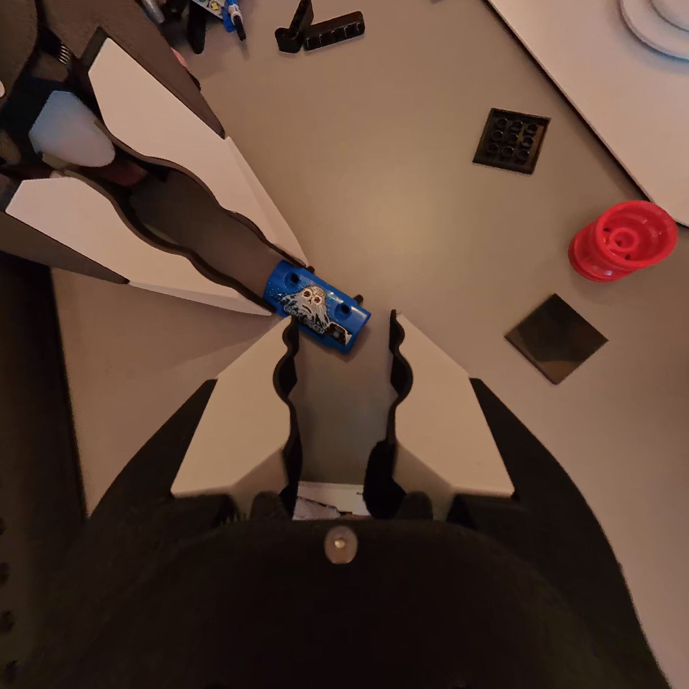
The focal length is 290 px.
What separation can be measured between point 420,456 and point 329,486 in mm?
91

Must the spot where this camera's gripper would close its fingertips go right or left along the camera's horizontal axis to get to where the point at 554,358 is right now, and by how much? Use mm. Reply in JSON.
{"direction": "right", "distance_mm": 101}

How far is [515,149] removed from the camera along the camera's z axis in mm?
158

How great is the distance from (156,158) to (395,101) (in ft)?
0.46

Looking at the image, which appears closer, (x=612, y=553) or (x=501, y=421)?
(x=612, y=553)

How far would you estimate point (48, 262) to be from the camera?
11.1 cm

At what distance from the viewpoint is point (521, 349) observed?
5.59 inches

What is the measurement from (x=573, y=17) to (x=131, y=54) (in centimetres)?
22.5

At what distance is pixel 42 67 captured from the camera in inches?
3.61

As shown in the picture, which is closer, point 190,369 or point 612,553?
point 612,553

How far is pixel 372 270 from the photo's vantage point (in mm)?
160

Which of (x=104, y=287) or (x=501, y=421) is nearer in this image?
(x=501, y=421)

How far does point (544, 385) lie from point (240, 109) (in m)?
0.24

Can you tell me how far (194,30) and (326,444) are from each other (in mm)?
277

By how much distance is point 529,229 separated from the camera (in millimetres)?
152

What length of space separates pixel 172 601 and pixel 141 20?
0.16 m

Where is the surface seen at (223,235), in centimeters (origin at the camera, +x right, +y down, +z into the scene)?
(-7.4, -6.7, 17.6)

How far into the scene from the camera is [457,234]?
15.7 cm

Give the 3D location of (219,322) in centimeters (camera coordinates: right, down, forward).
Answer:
(-7.3, -1.3, 16.8)

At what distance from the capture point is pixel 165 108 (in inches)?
4.15

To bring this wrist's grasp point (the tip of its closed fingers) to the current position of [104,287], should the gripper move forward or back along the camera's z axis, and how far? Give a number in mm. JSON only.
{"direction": "forward", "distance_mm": 29}

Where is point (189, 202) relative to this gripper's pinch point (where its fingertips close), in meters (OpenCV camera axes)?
(-0.098, -0.075, 0.030)

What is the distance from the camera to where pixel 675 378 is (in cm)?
13.3

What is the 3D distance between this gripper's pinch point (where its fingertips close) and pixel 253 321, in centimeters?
5.4

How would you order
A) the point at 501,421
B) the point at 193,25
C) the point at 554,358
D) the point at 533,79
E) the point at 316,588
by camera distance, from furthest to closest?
the point at 193,25
the point at 533,79
the point at 554,358
the point at 501,421
the point at 316,588

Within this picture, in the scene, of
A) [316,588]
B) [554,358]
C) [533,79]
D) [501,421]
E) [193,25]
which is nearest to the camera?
[316,588]

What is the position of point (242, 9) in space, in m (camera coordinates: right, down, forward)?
(-0.069, -0.229, 0.197)
